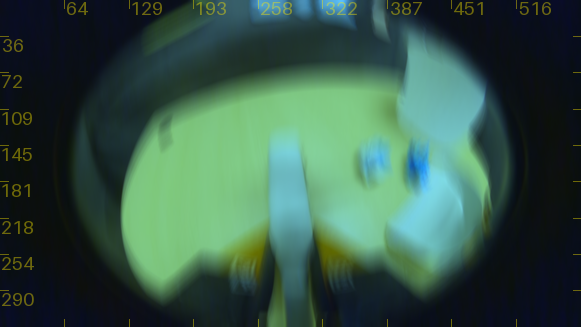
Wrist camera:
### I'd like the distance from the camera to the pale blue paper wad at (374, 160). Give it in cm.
17.0 cm, roughly.

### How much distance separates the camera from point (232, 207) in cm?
Looks like 18.3 cm.

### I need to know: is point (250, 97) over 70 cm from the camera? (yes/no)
No.

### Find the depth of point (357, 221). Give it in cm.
It's about 15.9 cm away.

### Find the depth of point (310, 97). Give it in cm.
Looks like 32.8 cm.

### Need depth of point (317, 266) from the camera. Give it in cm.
Close to 7.5 cm.

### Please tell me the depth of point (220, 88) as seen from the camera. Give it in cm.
The camera is 39.1 cm from point (220, 88).

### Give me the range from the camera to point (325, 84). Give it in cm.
Looks like 38.0 cm.

